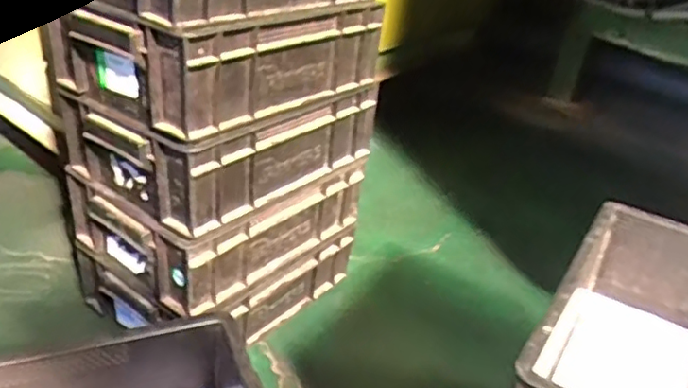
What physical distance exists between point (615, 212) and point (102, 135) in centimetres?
57.2

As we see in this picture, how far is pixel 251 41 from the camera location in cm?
65.2

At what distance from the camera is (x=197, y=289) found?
0.738 m

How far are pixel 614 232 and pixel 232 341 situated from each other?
1.389ft

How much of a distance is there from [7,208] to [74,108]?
45.7 centimetres

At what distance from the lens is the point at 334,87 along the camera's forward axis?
2.614ft

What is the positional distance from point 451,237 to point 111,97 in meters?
0.701

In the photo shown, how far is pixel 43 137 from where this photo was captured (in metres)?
1.062

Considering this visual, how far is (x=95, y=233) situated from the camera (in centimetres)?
83.2

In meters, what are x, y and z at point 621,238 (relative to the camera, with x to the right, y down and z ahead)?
(0.302, 0.049, 0.687)

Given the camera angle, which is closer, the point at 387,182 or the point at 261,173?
the point at 261,173

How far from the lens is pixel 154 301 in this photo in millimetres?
796

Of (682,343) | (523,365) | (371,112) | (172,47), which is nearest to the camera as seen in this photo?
(523,365)

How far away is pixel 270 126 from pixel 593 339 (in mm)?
467

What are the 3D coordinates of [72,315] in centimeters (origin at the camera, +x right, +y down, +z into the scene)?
(-36.9, 16.5, 85.4)

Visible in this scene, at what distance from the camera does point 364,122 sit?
881 mm

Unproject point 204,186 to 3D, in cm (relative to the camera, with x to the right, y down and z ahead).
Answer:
(-15.2, -0.8, 68.6)

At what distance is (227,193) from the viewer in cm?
70.9

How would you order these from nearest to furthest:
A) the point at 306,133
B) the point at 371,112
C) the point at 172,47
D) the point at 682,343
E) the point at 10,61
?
the point at 172,47 → the point at 682,343 → the point at 306,133 → the point at 371,112 → the point at 10,61

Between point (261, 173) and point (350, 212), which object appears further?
point (350, 212)

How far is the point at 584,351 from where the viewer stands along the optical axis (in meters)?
0.791

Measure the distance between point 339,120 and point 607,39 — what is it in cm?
154.9

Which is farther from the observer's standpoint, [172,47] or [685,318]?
[685,318]
